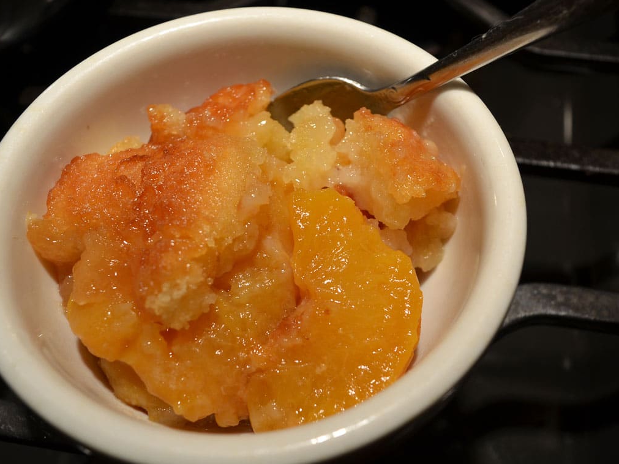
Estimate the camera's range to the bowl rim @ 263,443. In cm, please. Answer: 16.2 centimeters
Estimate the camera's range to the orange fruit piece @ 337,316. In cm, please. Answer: 18.5 centimeters
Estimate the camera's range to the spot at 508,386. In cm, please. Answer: 26.0 centimeters
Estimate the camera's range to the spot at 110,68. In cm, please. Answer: 22.6 centimeters
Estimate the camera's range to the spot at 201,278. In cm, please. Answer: 18.7 centimeters
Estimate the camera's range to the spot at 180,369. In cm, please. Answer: 18.6 centimeters
